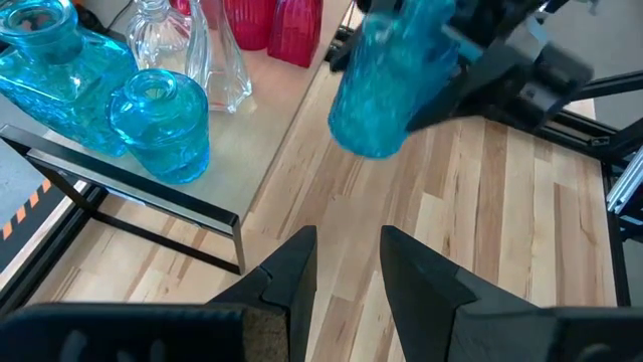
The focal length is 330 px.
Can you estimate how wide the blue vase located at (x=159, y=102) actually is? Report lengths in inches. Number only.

4

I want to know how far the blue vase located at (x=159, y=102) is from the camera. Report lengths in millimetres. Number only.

225

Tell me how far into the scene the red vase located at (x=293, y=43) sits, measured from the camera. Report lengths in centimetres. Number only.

36

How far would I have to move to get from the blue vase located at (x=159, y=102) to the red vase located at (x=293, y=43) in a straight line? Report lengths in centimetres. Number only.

19

